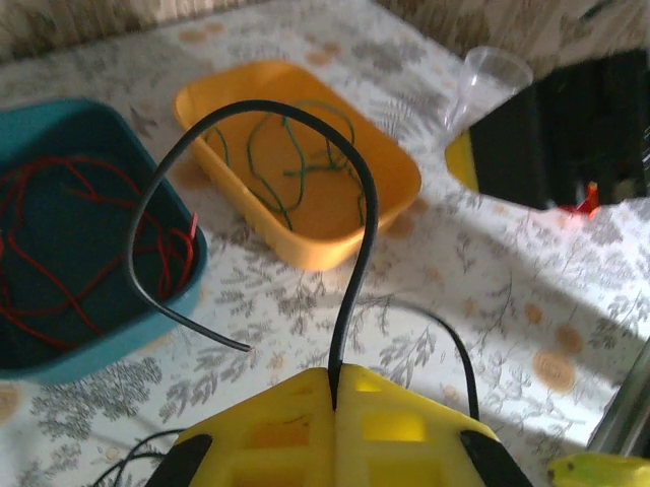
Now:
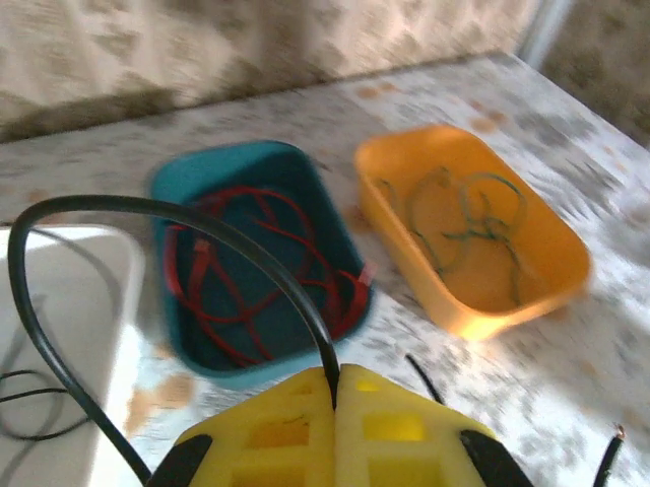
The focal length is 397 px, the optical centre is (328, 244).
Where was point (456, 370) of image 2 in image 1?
[311, 303]
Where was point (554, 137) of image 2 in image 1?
[388, 63]
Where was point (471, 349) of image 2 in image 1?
[323, 279]
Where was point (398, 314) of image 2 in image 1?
[249, 262]
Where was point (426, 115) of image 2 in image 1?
[258, 54]
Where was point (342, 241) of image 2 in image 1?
[165, 198]
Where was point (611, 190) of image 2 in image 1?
[440, 107]
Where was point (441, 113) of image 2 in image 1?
[274, 50]
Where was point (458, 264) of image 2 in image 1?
[304, 200]
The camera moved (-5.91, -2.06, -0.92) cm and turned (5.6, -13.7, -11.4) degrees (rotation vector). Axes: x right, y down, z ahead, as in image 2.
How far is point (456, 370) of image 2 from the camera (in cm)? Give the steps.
Same point in image 1: (311, 303)
Lens distortion: small
Corrected for the turn = (311, 303) rotated by (-5.6, 13.7, 11.4) degrees = (391, 349)
Shift in x = 391 - 456 = -65 px
Pixels from centre = 391 - 328 = 63 px
Depth = (focal length * move right - pixels from centre * move ahead) / shift = (397 * (-5.91) - 63 * (-0.92)) / (-65) = (-2346.27 - (-57.96)) / (-65) = -2288.31 / (-65) = 35.2 cm
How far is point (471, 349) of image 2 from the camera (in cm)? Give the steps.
Same point in image 1: (323, 279)
Lens distortion: small
Corrected for the turn = (323, 279) rotated by (-5.6, 13.7, 11.4) degrees = (408, 328)
Shift in x = 408 - 471 = -63 px
Pixels from centre = 408 - 328 = 80 px
Depth = (focal length * move right - pixels from centre * move ahead) / shift = (397 * (-5.91) - 80 * (-0.92)) / (-63) = (-2346.27 - (-73.6)) / (-63) = -2272.67 / (-63) = 36.1 cm
